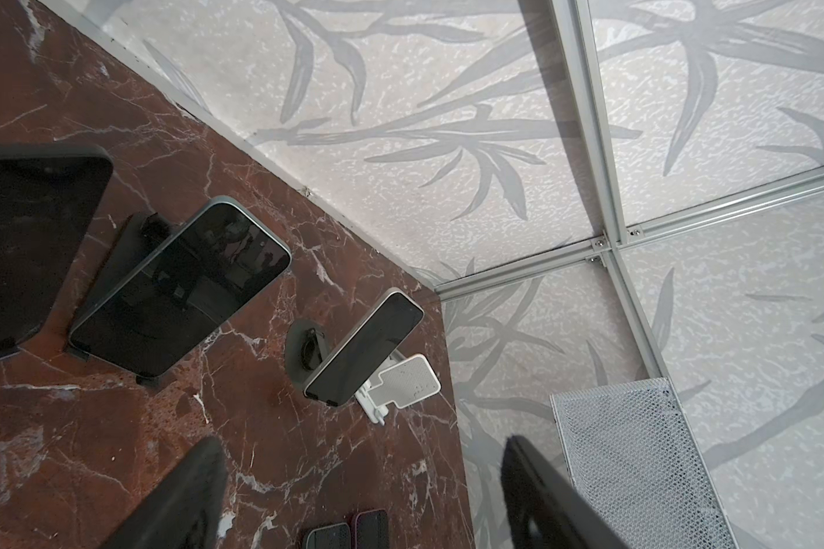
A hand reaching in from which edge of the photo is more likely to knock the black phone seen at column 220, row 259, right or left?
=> left
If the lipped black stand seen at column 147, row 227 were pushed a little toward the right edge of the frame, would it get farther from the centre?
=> no
